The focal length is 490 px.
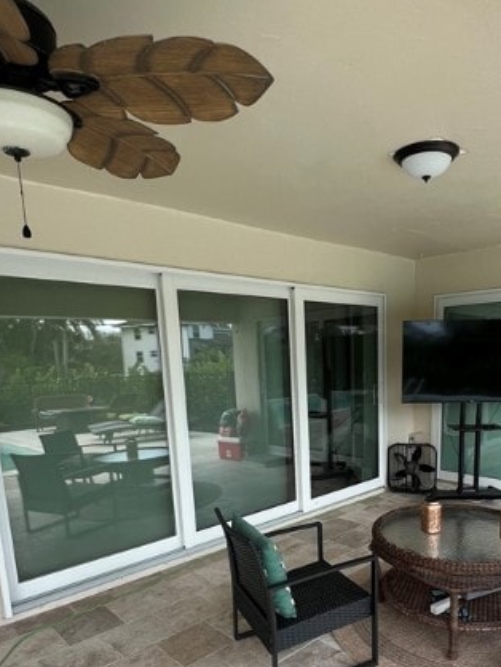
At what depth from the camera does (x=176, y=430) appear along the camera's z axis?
3.64 meters

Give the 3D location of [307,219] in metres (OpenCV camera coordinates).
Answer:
(0.46, -0.78, 3.91)

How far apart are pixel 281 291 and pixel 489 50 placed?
2688 millimetres

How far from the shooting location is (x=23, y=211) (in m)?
3.09

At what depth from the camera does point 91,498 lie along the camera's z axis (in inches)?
132

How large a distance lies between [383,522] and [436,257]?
343 centimetres

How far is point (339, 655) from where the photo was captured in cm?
220

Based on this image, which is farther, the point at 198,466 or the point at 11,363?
the point at 198,466

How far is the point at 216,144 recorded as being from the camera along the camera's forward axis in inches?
103

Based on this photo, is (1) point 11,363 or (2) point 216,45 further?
(1) point 11,363

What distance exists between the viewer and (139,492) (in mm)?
3542

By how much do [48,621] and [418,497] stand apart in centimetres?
358

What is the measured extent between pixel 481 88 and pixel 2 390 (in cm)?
286

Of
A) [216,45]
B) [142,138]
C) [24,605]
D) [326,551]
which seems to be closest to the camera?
[216,45]

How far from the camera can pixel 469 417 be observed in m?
5.06

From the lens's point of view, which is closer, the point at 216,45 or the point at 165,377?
the point at 216,45

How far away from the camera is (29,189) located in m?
3.23

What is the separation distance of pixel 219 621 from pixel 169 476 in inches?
48.8

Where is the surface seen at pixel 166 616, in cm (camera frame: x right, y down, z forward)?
(-51, 172, 275)

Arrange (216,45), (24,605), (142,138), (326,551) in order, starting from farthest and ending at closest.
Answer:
(326,551) > (24,605) > (142,138) > (216,45)

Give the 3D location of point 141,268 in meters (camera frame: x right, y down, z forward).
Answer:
(-0.69, -0.36, 3.58)

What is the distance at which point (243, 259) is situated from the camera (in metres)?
4.11

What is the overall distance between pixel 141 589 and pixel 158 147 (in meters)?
2.71
